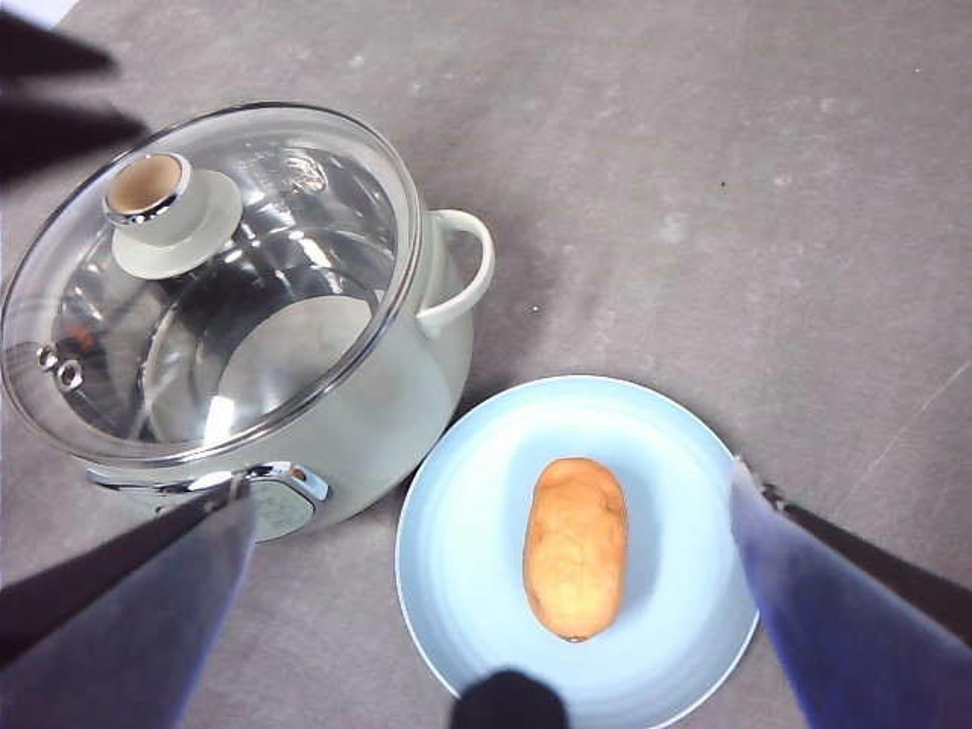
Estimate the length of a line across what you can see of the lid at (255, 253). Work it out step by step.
Physical span ~ 23.8 cm
Endpoints: (20, 410), (398, 158)
Span in the image = sqrt((398 - 20)**2 + (410 - 158)**2) = 454 px
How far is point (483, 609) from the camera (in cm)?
38.4
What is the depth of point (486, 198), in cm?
54.5
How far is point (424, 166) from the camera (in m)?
0.57
